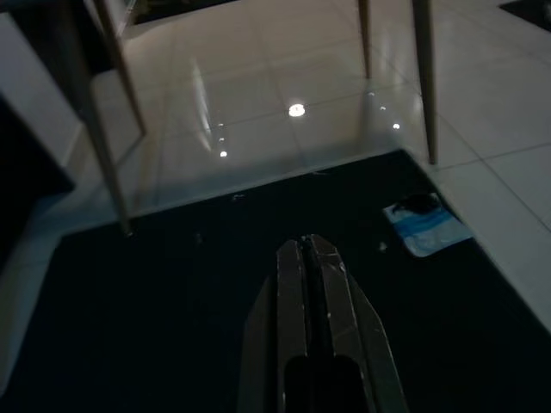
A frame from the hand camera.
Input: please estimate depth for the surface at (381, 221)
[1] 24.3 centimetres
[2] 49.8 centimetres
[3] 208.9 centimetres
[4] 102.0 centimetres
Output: 4
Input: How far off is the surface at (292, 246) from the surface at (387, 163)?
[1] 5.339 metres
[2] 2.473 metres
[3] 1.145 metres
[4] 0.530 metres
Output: 3
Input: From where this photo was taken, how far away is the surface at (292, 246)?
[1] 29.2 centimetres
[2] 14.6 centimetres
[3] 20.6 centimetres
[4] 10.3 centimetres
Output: 4
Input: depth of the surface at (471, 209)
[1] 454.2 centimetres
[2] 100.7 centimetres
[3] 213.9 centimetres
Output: 2
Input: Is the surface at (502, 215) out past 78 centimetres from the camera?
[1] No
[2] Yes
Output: 2
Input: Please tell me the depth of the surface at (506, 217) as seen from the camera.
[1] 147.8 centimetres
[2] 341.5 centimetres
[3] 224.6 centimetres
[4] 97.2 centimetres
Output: 4
